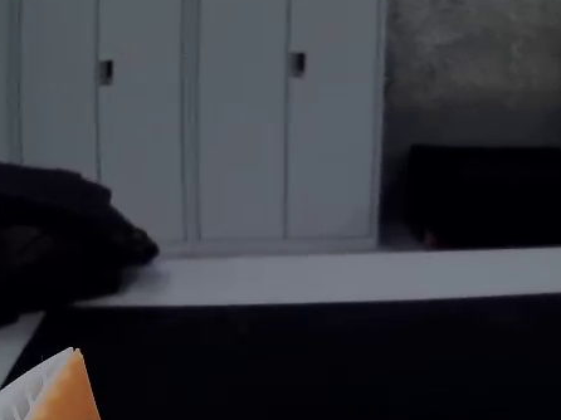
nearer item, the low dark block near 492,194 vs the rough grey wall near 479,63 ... The low dark block.
